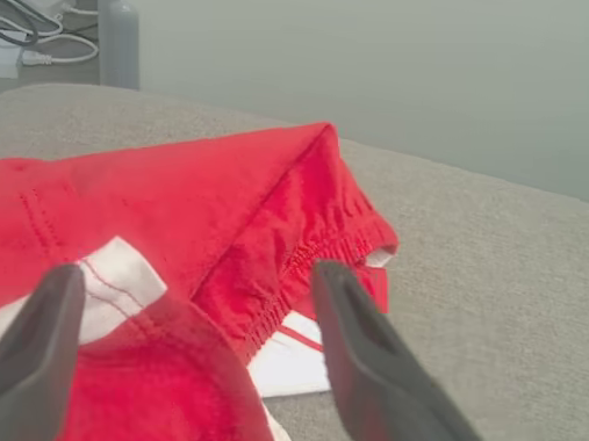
Prompt: So how far away from us is the red garment at <186, 189> in this picture, in centimetres? Leave out the unit.
Response: 22.4

Prompt: I'd like the distance from the camera to the point at <110, 16>. Measure in centimetres. Leave out the unit.
Response: 66.6

Prompt: Which of these is closer to the viewer: the point at <49, 49> or the point at <512, 259>?
Response: point at <512, 259>

Prompt: How much depth separates the point at <24, 99> from the point at <501, 7>, in centimetres? Leave out the unit.
Response: 20.1

